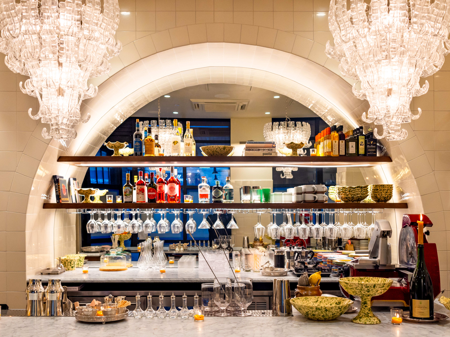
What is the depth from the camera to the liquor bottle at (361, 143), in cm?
399.2
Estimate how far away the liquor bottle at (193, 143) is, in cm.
414.5
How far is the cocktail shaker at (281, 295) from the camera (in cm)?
238.1
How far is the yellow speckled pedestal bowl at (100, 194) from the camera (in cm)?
435.5
